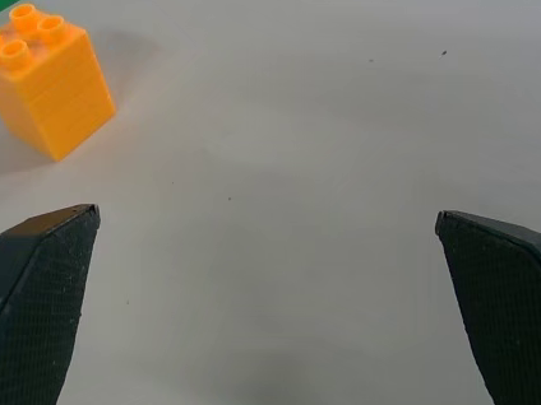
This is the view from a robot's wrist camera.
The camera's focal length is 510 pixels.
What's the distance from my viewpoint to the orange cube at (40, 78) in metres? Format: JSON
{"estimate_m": 0.154}
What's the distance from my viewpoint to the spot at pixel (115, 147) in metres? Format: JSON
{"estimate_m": 0.175}
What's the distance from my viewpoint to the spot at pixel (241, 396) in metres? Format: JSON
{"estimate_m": 0.116}
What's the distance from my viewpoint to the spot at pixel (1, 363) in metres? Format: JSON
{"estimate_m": 0.059}
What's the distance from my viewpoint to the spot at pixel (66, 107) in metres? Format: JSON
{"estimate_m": 0.167}
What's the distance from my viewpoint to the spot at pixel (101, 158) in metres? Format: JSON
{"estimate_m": 0.172}
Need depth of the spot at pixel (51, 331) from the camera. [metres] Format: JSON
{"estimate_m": 0.073}
